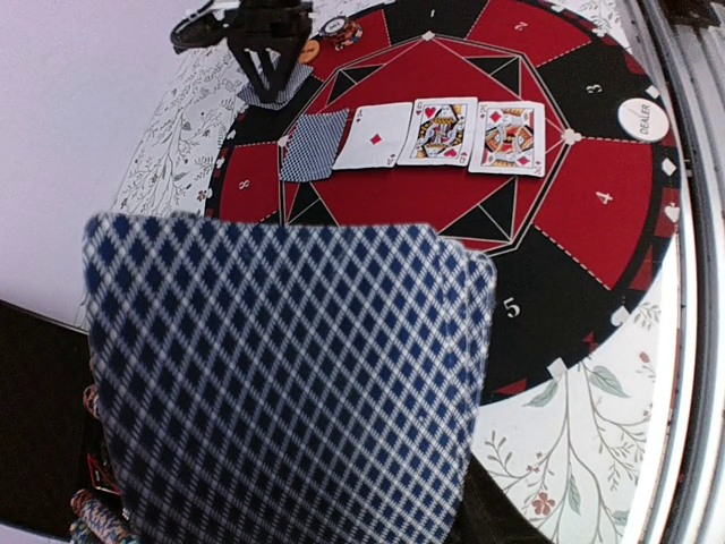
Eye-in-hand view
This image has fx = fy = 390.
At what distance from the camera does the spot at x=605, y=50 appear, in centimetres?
28.7 cm
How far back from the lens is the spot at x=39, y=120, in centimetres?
39.9 cm
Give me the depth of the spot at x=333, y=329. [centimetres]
6.1 cm
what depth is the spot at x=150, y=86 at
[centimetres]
56.3 cm
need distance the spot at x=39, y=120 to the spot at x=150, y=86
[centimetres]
21.8 cm
